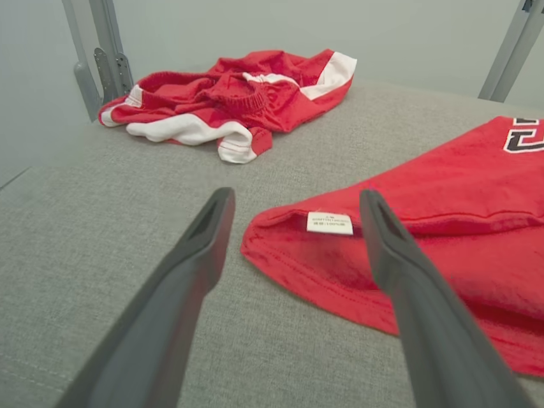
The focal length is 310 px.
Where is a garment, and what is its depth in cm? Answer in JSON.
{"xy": [263, 92], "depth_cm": 31.9}
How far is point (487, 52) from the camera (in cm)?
70.7
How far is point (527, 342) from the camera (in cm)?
17.9
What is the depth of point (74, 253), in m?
0.21
